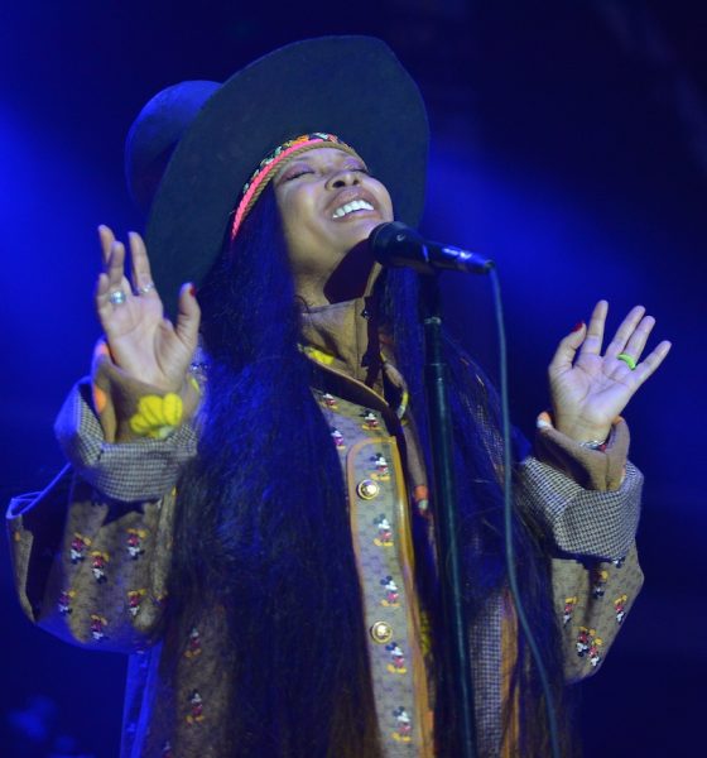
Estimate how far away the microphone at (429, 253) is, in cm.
285.7
